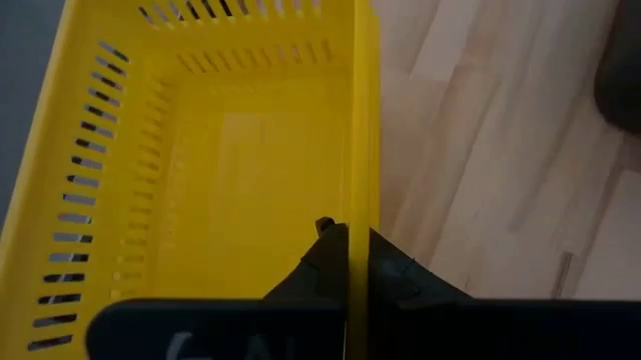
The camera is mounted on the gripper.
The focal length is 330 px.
Report the depth value at point (601, 196). Report lengths in cm. About 16.9 cm.
Does point (511, 216) appear deeper in the image than point (103, 186)? Answer yes or no. Yes.
Is point (185, 25) more in the foreground than point (593, 130)? Answer yes or no. Yes.
